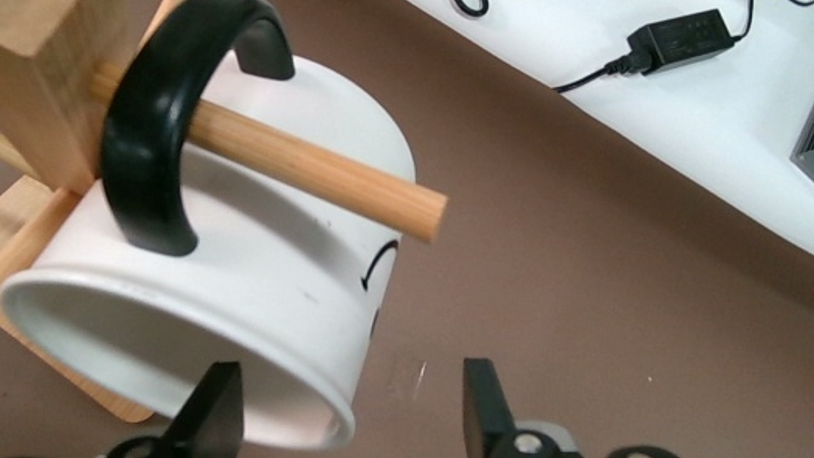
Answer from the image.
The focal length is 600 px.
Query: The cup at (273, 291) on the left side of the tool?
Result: Yes
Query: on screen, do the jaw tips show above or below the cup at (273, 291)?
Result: Below
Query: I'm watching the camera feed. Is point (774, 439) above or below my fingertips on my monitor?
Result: Below
